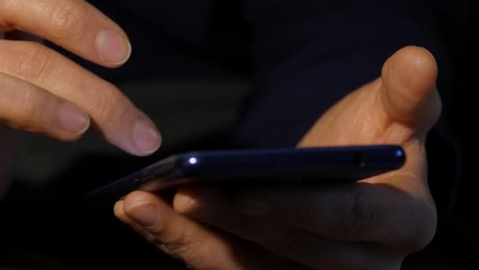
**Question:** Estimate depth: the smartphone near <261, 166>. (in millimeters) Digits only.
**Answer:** 306

